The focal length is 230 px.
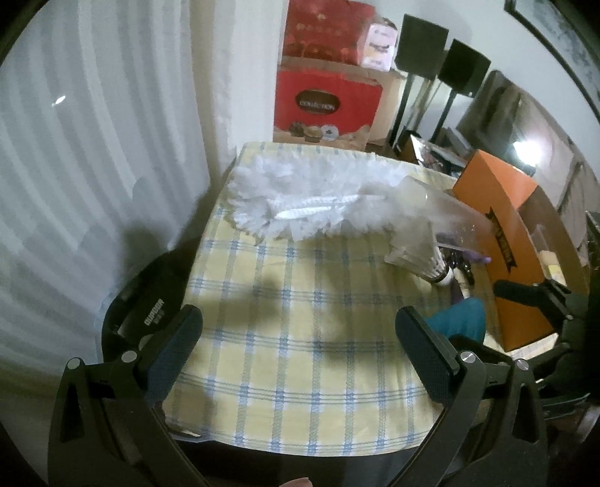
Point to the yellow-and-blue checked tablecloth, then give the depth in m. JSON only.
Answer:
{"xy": [300, 375], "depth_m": 0.167}

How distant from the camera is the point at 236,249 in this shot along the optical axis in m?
0.230

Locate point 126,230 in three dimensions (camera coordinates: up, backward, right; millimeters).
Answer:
(20, -305, -281)

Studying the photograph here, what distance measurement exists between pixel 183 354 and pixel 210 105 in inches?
11.98

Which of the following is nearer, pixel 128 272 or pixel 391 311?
pixel 391 311

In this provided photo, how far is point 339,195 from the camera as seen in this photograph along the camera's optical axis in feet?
0.732

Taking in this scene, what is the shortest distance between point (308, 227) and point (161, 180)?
0.883ft

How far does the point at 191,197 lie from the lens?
0.388m

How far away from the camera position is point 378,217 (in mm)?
249

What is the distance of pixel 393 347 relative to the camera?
0.183m

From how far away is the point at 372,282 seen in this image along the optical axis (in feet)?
0.722

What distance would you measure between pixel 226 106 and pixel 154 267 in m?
0.324

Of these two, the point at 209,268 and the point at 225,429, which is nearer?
the point at 225,429

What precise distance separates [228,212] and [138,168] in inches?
7.17

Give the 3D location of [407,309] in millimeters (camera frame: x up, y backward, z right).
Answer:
(-31, -97, 51)

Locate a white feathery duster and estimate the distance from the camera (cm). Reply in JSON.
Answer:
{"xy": [300, 199], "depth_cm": 22.0}

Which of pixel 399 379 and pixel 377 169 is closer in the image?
pixel 399 379

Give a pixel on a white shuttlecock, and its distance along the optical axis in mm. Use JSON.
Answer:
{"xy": [420, 251], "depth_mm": 208}

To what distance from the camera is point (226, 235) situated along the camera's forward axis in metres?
0.238

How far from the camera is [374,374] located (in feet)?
0.553
